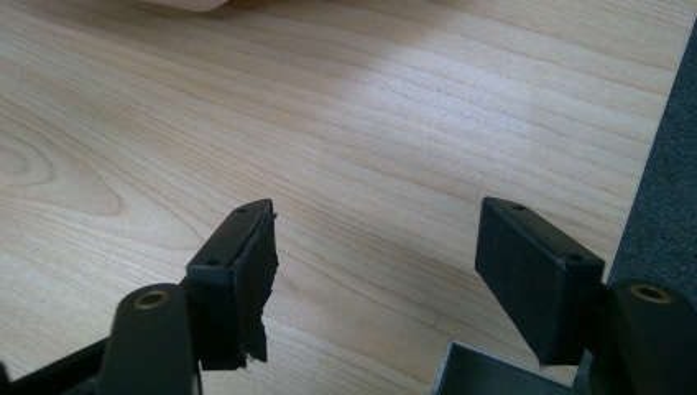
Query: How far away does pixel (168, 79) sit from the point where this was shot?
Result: ~15.6 centimetres
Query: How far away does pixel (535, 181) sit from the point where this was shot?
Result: ~13.4 centimetres
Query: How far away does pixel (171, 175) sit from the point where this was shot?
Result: ~14.8 centimetres
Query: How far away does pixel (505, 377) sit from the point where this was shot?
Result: ~12.3 centimetres
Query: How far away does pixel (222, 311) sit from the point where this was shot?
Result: ~6.8 centimetres
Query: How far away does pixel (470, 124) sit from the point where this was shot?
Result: ~14.0 centimetres
